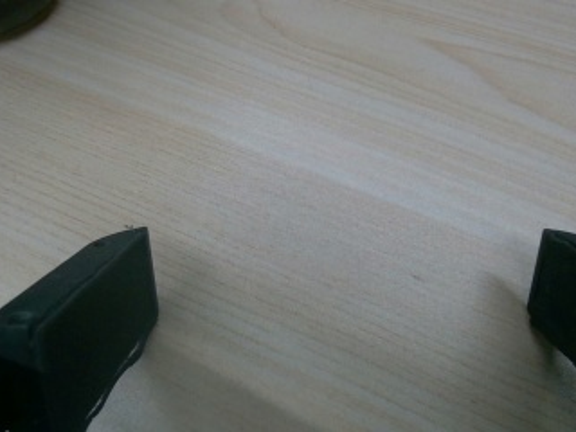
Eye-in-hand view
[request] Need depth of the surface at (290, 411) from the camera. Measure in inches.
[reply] roughly 3.5 inches
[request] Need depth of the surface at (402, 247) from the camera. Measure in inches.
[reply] roughly 4.2 inches
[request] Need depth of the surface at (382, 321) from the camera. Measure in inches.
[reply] roughly 3.8 inches
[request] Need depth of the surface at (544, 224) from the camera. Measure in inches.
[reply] roughly 4.2 inches
